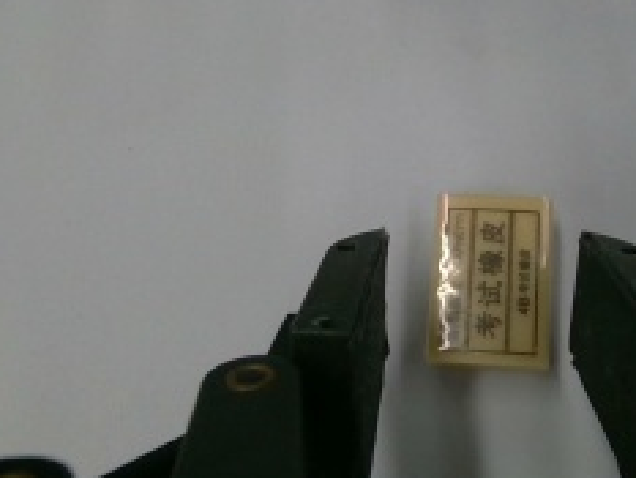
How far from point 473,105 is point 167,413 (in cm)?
9.3

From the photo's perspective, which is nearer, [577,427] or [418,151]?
[577,427]

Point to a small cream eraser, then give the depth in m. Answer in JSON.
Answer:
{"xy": [492, 279], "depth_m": 0.107}

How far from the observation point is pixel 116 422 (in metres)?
0.131

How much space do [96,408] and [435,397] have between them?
0.232ft

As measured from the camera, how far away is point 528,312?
104 mm

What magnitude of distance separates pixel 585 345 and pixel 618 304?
29 mm

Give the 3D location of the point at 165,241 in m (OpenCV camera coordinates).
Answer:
(-0.033, 0.001, 0.140)

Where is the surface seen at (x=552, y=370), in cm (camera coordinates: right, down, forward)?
(4.6, 2.6, 11.2)

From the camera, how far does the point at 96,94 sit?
0.511ft

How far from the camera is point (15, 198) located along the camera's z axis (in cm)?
15.3

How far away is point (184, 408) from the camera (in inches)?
5.06

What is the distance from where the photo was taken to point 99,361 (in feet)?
0.446

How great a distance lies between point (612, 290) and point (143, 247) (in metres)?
0.102

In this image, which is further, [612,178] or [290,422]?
[612,178]

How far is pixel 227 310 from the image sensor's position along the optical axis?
0.132 metres

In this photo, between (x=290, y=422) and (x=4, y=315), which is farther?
(x=4, y=315)

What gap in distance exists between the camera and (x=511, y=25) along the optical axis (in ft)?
0.440
